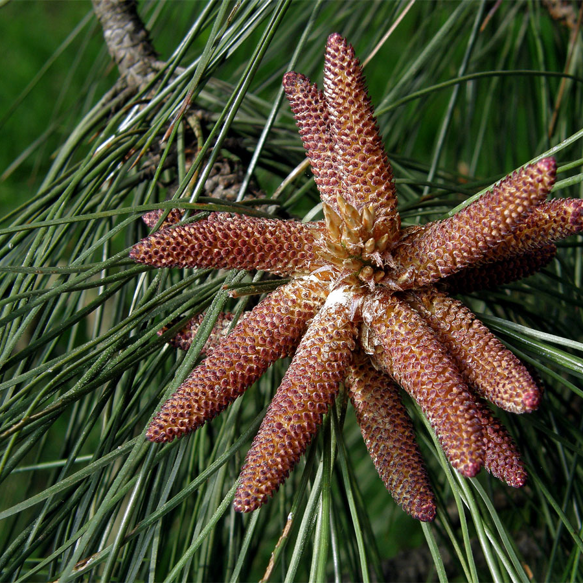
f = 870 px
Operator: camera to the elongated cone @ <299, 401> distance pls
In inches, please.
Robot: 4.5
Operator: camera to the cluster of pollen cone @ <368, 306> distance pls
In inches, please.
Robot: 4.8
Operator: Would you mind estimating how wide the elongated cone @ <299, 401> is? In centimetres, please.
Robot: 0.7
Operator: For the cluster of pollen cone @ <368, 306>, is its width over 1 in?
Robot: yes
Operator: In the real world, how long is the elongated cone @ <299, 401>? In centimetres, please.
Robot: 3.2
